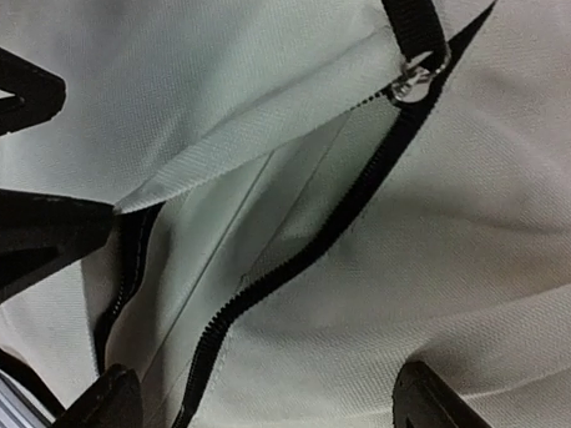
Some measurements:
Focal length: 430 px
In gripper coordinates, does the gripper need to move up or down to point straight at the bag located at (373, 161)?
Go up.
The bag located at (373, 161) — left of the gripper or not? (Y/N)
N
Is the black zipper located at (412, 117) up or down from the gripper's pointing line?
The gripper should go up.
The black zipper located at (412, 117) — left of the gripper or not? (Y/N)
N
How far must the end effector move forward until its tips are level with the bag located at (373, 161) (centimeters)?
3.5 cm from the fingertips.
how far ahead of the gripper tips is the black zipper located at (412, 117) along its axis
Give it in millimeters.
It's 36 mm.
